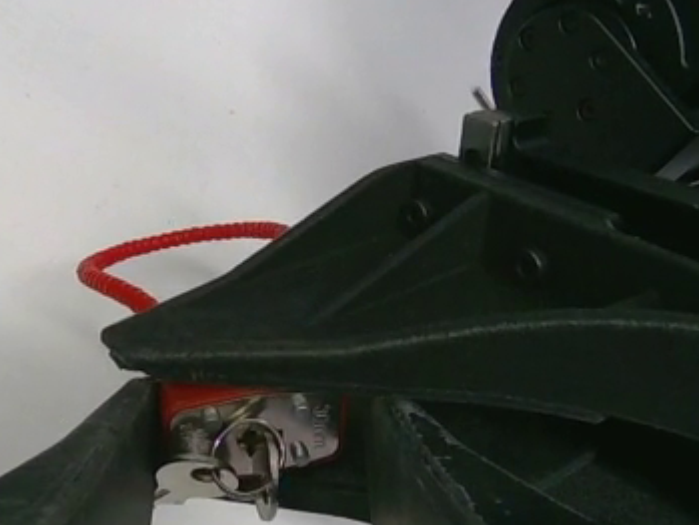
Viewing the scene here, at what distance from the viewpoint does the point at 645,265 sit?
5.33 inches

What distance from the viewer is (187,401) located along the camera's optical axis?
0.440ft

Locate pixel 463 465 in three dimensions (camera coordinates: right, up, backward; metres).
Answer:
(0.015, -0.026, -0.102)

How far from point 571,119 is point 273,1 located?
0.629 ft

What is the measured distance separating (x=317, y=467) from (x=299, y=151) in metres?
0.238

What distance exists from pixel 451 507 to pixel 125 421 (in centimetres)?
5.4

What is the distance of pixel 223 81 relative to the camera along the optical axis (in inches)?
13.41

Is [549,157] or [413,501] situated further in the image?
[549,157]

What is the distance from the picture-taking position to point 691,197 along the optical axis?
0.498 feet

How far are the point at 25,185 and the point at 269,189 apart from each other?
109 mm

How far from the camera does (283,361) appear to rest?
13.2 cm

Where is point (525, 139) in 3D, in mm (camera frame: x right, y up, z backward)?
(38, 27, -178)

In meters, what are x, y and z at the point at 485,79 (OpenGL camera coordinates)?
(0.075, 0.102, -0.454)

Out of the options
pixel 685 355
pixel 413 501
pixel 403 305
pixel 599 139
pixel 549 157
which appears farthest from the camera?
pixel 599 139

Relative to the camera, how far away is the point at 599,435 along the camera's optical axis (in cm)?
15.3

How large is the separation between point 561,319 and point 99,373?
0.211 m

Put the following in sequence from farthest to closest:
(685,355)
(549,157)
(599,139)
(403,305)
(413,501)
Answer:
(599,139) > (549,157) > (403,305) > (685,355) > (413,501)

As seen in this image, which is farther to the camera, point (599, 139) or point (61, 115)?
point (61, 115)

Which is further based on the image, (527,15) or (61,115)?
(61,115)

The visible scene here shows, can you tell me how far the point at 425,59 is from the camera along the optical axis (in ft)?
1.390

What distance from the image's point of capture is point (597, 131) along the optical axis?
213 mm

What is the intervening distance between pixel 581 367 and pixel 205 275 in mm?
222

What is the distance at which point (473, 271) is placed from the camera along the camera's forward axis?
0.159 m
